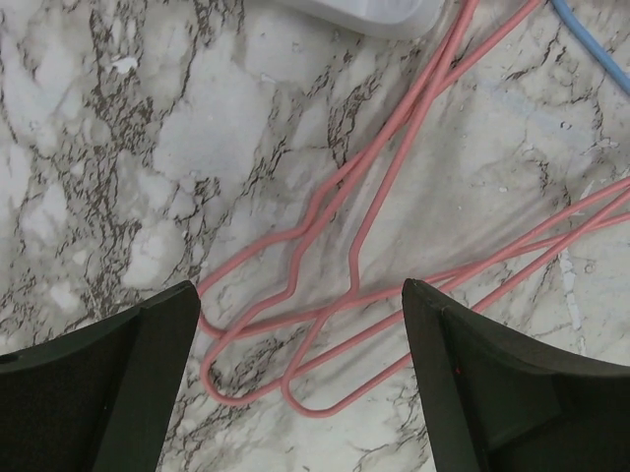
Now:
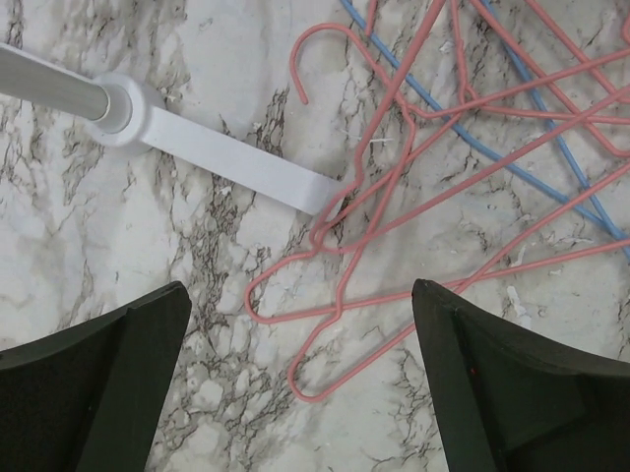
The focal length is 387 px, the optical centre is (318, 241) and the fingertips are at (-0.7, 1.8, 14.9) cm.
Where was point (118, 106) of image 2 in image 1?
out of view
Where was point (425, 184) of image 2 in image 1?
[483, 82]
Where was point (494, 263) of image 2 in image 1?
[550, 206]
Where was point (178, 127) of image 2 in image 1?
out of view
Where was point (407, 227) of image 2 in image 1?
[446, 151]
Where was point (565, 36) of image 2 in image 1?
out of view
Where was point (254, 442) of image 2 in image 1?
[198, 456]
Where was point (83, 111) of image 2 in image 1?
out of view
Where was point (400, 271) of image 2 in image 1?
[426, 219]
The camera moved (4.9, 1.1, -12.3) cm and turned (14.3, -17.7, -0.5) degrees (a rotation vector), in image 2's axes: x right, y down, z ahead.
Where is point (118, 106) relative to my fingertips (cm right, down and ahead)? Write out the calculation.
In image 1: out of view, so can't triangulate
Depth ~ 27.9 cm
Right of the camera ~ -14.6 cm
Down from the camera ~ -9.8 cm
From the fingertips = (right, down, depth) - fingertips = (-14.6, -9.8, 27.9) - (-0.7, 1.8, 14.9) = (-13.9, -11.6, 13.0) cm
Between the fingers? no
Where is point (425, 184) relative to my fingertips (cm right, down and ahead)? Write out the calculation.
In image 1: (483, 82)
Lens distortion: small
Corrected for the turn = (483, 82) rotated by (-14.3, 17.7, 0.5) degrees = (632, 169)
Disparity in x = 632 - 425 = 207 px
Pixels from centre = 632 - 318 = 314 px
Depth = (focal length * move right - pixels from centre * move ahead) / disparity = (387 * 4.9 - 314 * (-12.3)) / 207 = (1896.3 - (-3862.2)) / 207 = 5758.5 / 207 = 27.8 cm
Right of the camera = (x - centre x) * depth / focal length = (425 - 318) * 27.8 / 387 = 7.7 cm
Down from the camera = (y - centre y) * depth / focal length = (184 - 241) * 27.8 / 387 = -4.1 cm
From the fingertips = (right, down, depth) - fingertips = (7.7, -4.1, 27.8) - (-0.7, 1.8, 14.9) = (8.4, -5.9, 12.9) cm
Between the fingers? no
